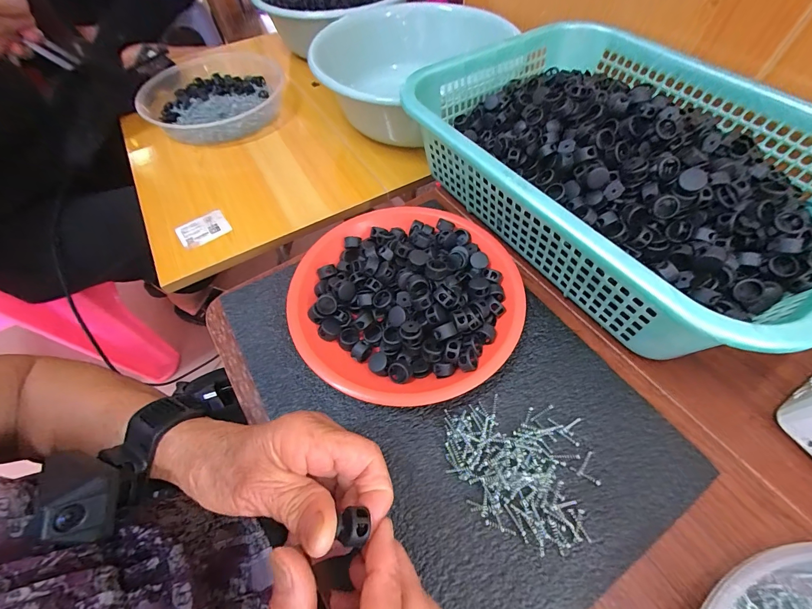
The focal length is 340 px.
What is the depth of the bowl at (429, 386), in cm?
29.3
